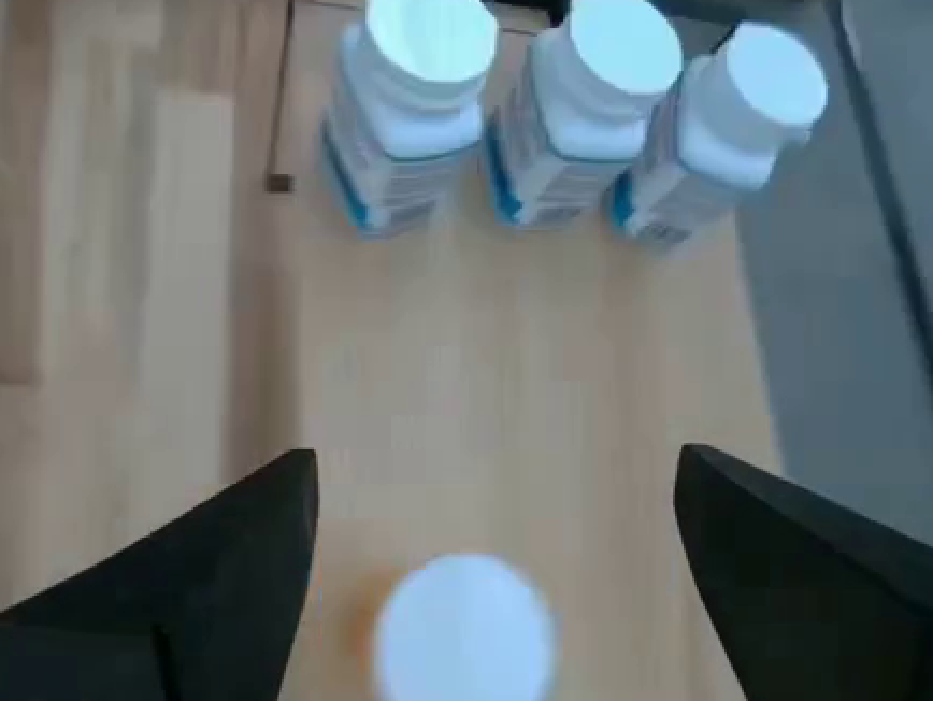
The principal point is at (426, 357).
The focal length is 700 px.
### quick one: x, y, z of the pale white bottle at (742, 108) from the camera in mm? axes x right, y down, z forward.
(102, -82, 227)

